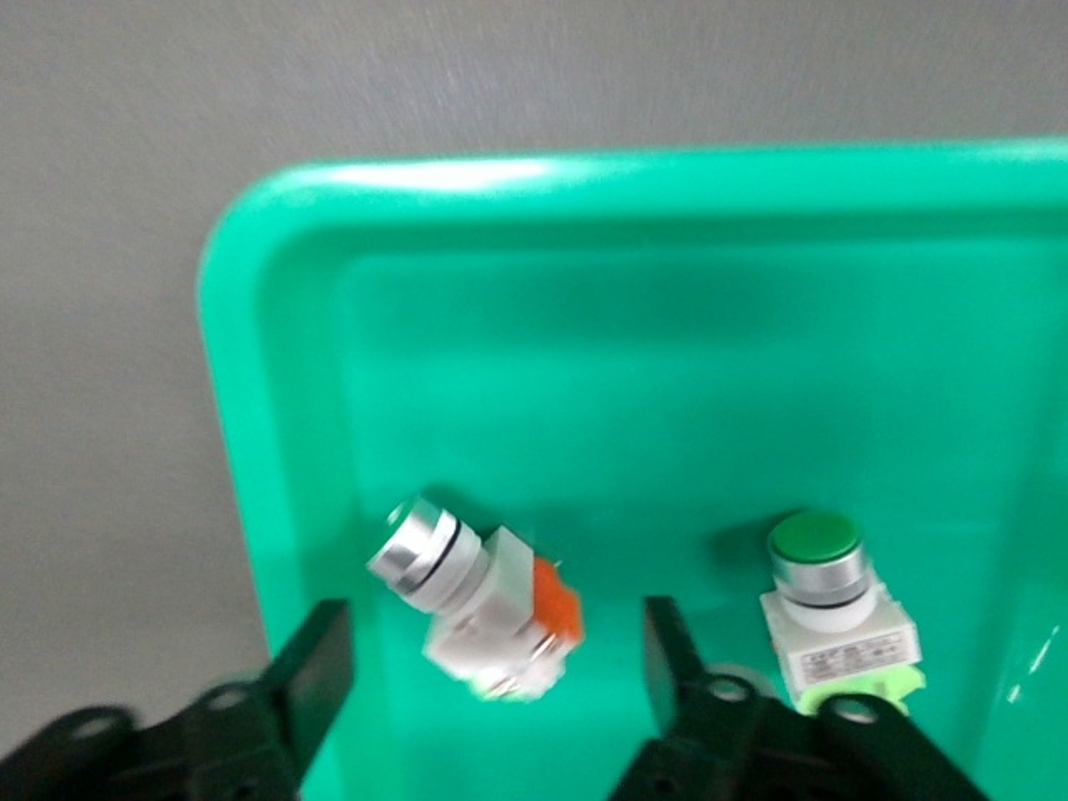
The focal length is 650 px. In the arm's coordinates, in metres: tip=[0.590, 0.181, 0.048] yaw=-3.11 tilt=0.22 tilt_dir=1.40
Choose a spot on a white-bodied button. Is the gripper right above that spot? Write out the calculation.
White-bodied button: at (476, 601)
Where the gripper would land: (504, 617)
Error right in the image: about -0.008 m
Error up in the image: about 0.002 m
Image right, in the arm's axes = (cos(yaw), sin(yaw)) = (cos(-3.11), sin(-3.11)) = (-1.000, -0.032)
Image up, in the arm's axes = (-sin(yaw), cos(yaw)) = (0.032, -1.000)
Move = error right * image right + error up * image up = -0.008 * (-1.000, -0.032) + 0.002 * (0.032, -1.000) = (0.008, -0.002) m
New position = tip + move = (0.590, 0.181) + (0.008, -0.002) = (0.598, 0.179) m
Distance to move = sqrt(0.008^2 + (-0.002)^2) = 0.008 m
Lined up (within 0.02 m)? 0.008 < 0.02, so yes
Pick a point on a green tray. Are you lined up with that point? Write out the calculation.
Green tray: at (668, 316)
Where the gripper would land: (504, 617)
Error right in the image: about 0.047 m
Error up in the image: about 0.077 m
Image right, in the arm's axes = (cos(yaw), sin(yaw)) = (cos(-3.11), sin(-3.11)) = (-1.000, -0.032)
Image up, in the arm's axes = (-sin(yaw), cos(yaw)) = (0.032, -1.000)
Move = error right * image right + error up * image up = 0.047 * (-1.000, -0.032) + 0.077 * (0.032, -1.000) = (-0.045, -0.079) m
New position = tip + move = (0.590, 0.181) + (-0.045, -0.079) = (0.545, 0.102) m
Distance to move = sqrt((-0.045)^2 + (-0.079)^2) = 0.091 m
Lined up (within 0.02 m)? 0.091 >= 0.02, so no
